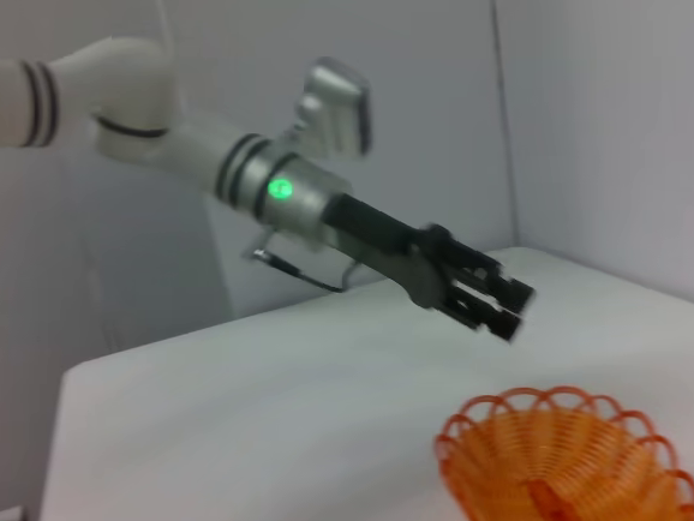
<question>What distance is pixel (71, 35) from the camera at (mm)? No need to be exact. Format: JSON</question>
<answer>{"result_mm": 1094}</answer>
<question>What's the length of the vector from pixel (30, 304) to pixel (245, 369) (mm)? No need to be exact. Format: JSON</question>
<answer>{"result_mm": 652}</answer>
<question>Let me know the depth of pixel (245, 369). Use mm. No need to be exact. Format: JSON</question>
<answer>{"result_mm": 737}</answer>
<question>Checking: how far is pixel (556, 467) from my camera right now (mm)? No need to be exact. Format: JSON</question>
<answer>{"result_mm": 455}</answer>
